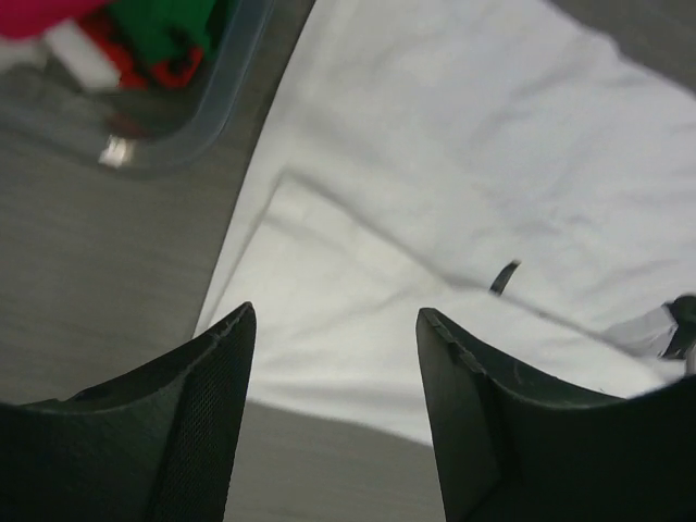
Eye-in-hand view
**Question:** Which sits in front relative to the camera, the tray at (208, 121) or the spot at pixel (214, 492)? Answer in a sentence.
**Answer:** Between the tray at (208, 121) and the spot at pixel (214, 492), the one that comes first in depth is the spot at pixel (214, 492).

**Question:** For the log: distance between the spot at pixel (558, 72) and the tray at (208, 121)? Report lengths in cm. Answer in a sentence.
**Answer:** In the real scene, the spot at pixel (558, 72) and the tray at (208, 121) are separated by 23.5 centimetres, point to point.

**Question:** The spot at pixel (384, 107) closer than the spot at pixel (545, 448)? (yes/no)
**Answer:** No.

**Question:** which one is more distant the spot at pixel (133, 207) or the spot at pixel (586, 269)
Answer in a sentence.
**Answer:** Of the spot at pixel (133, 207) and the spot at pixel (586, 269), the more distant from the viewpoint is the spot at pixel (586, 269).

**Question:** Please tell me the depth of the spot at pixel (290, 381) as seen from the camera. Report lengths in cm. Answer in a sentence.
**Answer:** The camera depth at the spot at pixel (290, 381) is 32.4 centimetres.

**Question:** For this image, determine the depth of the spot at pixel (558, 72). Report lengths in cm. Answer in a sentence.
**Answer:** The spot at pixel (558, 72) appears at a camera distance of 28.4 centimetres.

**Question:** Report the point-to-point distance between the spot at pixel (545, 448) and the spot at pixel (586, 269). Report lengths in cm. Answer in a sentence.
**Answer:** The spot at pixel (545, 448) and the spot at pixel (586, 269) are 31.9 centimetres apart.

